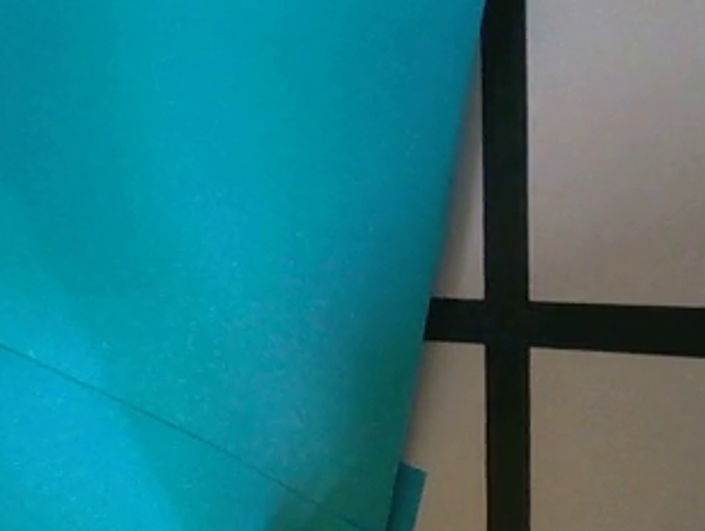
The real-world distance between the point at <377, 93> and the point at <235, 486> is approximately 0.043 m.
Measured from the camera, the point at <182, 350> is 0.097 m away.
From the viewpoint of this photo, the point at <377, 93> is 0.085 m away.
